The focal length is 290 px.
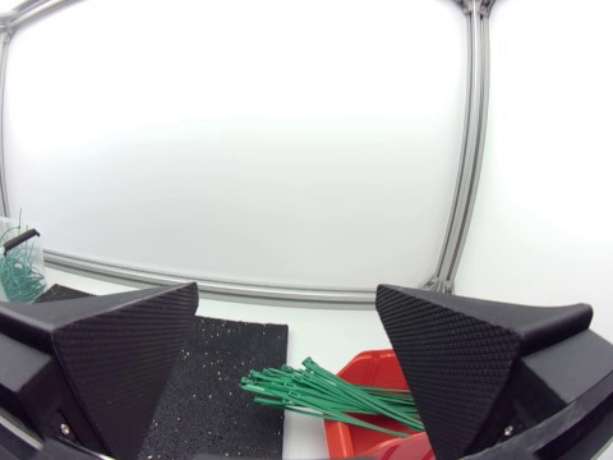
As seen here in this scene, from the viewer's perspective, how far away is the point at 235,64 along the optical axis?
0.500 meters

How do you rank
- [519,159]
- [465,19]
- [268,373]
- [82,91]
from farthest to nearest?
[82,91], [465,19], [519,159], [268,373]

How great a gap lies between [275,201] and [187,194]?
0.195 m

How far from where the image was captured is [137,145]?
548 millimetres

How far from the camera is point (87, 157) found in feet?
1.800

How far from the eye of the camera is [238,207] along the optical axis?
1.989 feet

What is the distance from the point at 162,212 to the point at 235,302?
0.263 meters

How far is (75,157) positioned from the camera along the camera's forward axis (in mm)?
546

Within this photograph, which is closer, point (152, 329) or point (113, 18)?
point (152, 329)

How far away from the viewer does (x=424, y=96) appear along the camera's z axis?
529 mm

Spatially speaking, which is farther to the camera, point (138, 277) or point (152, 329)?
point (138, 277)

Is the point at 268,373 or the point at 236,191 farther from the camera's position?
the point at 236,191

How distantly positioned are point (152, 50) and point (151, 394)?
25.98 inches

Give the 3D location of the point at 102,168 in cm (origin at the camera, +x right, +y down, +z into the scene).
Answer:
(-48.7, -14.4, 56.0)

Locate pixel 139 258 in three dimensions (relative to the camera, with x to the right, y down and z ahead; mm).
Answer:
(-417, 77, 643)

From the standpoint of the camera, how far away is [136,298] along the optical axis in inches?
2.56

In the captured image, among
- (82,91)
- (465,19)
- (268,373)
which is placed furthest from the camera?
(82,91)

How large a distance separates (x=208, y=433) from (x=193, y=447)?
0.106ft

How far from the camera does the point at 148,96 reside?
51.1 centimetres

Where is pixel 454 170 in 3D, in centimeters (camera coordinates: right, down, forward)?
(33.3, -12.9, 58.5)

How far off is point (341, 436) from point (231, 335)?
29.8cm

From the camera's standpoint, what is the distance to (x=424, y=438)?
9.16 inches

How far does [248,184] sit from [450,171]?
44.5 cm
